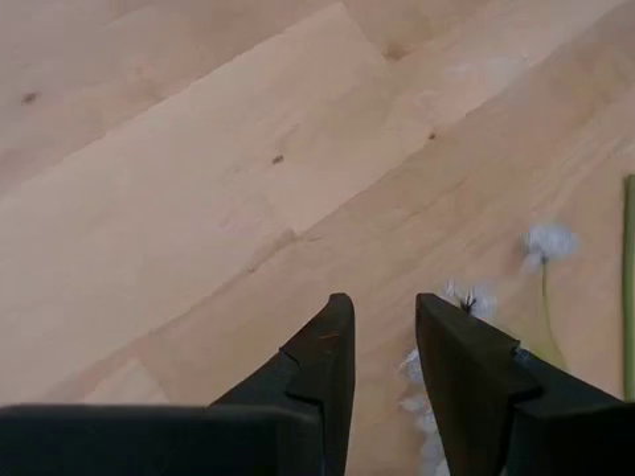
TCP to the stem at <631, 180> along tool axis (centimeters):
16.0
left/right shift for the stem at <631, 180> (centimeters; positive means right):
16.6
